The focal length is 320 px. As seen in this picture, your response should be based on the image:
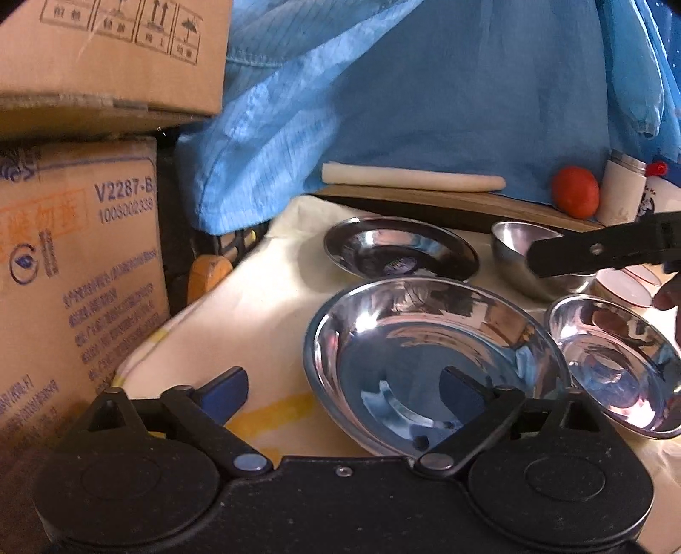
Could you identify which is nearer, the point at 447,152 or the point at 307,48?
the point at 307,48

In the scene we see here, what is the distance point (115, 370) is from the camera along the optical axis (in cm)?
13.9

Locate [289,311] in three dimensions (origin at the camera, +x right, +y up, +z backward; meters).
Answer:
(-0.041, -0.014, -0.236)

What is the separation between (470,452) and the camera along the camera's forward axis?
0.061 meters

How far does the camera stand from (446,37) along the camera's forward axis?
28.2cm

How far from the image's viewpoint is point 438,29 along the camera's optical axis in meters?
0.276

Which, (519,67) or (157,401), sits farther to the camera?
(519,67)

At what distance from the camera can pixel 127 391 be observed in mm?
120

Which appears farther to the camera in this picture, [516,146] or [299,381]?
[516,146]

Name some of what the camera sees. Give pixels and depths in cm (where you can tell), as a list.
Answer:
- small deep steel bowl (515,256): 25.9 cm
- white cup (622,192)
- flat steel plate (400,252): 35.1 cm
- rolling pin (413,177): 33.7 cm
- tomato (575,192): 30.8 cm
- shallow steel dish (617,362)

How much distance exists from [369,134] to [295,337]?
26.4 centimetres

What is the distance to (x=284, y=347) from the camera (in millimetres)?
197

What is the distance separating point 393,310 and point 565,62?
0.399 meters

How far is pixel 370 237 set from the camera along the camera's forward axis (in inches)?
14.00

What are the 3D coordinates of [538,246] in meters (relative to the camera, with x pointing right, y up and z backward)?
(0.093, 0.022, -0.131)

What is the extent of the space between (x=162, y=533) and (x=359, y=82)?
390 millimetres

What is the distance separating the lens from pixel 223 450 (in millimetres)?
63

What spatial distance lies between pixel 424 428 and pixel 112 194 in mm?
203
